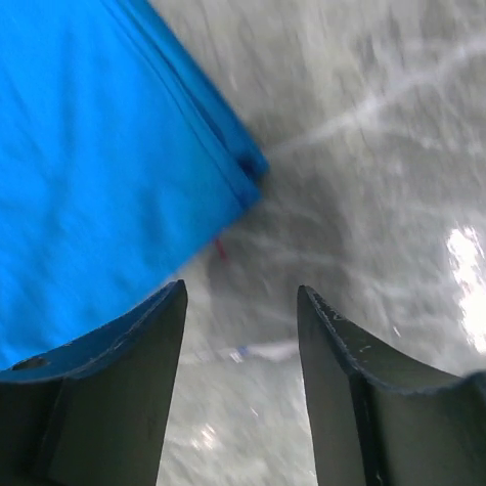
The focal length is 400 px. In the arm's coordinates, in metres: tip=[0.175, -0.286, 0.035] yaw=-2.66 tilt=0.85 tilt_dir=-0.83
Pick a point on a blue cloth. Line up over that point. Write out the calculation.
Blue cloth: pixel (92, 161)
Going straight down, the gripper lands at: (257, 286)
Error right in the picture ≈ -0.076 m
Error up in the picture ≈ 0.055 m
Picture right, in the arm's axes = (cos(yaw), sin(yaw)) = (cos(-2.66), sin(-2.66)) = (-0.886, -0.463)
Picture up, in the arm's axes = (-sin(yaw), cos(yaw)) = (0.463, -0.886)
Move = error right · picture right + error up · picture up = -0.076 · (-0.886, -0.463) + 0.055 · (0.463, -0.886) = (0.093, -0.014) m
Goal = tip + move = (0.175, -0.286) + (0.093, -0.014) = (0.268, -0.300) m
Distance to move = √(0.093² + (-0.014)²) = 0.094 m
Already lined up (within 0.02 m)? 0.094 ≥ 0.02, so no
